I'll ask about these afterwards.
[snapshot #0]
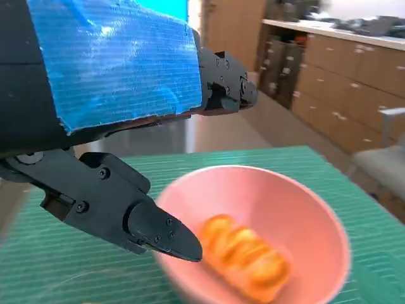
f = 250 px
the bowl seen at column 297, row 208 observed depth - 31.1 centimeters
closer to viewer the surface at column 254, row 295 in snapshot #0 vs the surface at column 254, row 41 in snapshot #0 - the surface at column 254, row 295 in snapshot #0
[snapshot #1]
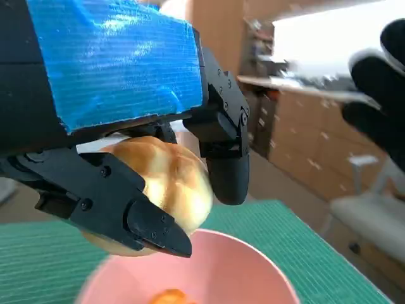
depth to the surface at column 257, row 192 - 210.4 centimeters
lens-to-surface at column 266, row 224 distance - 50.1 centimeters
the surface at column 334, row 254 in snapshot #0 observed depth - 24.5 centimeters
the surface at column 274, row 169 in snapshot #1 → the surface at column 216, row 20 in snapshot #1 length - 218.2 centimeters
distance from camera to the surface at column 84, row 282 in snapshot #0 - 28.3 centimeters
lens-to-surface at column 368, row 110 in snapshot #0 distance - 178.0 centimeters
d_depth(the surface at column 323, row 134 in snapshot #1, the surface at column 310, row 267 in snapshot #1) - 161.0 centimeters
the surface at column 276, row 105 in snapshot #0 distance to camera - 288.4 centimeters
